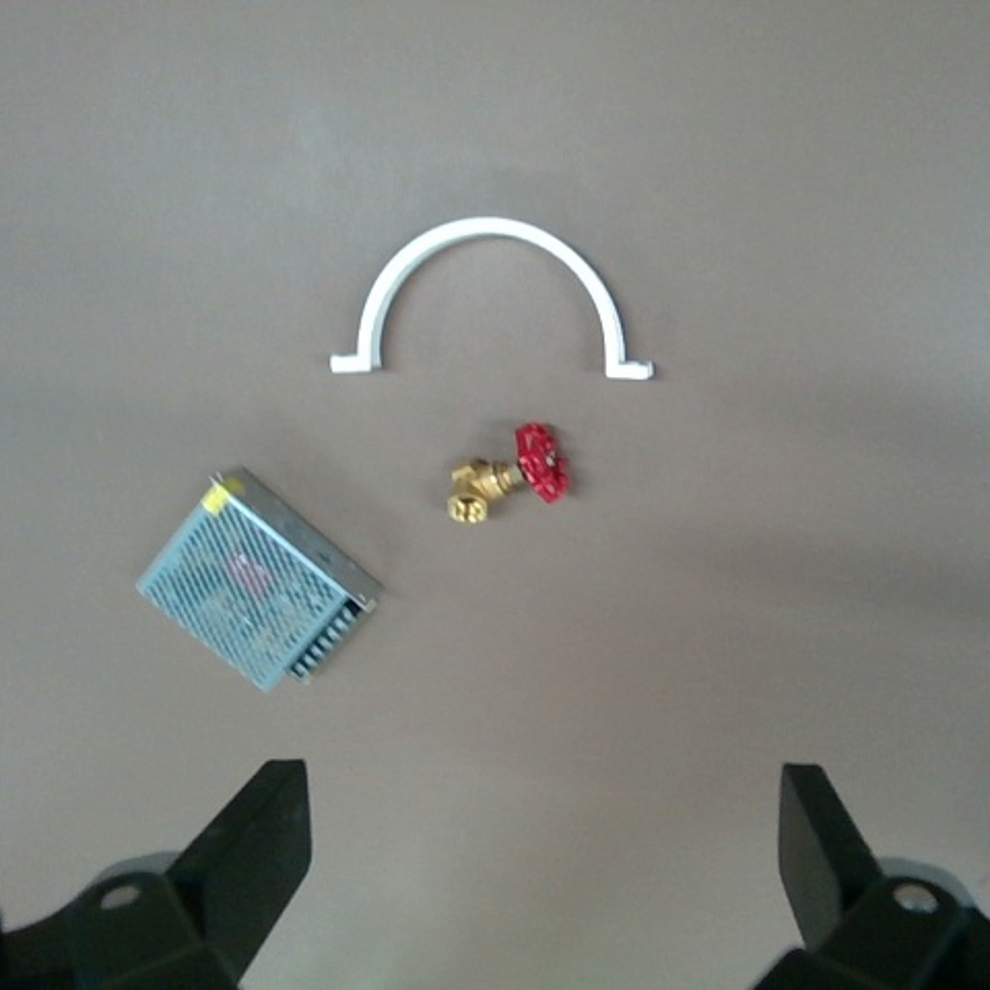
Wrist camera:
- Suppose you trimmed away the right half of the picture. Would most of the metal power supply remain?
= yes
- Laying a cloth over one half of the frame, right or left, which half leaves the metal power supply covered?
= left
